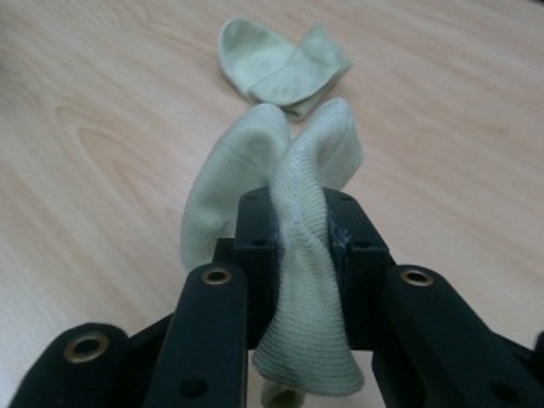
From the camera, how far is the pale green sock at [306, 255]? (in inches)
3.3 in
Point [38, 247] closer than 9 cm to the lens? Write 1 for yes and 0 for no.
0
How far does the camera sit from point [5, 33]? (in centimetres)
28.8 cm
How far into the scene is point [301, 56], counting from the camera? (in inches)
11.1 in
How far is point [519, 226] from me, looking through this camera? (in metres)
0.231 m
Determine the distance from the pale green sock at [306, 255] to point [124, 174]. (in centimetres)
16.8 cm
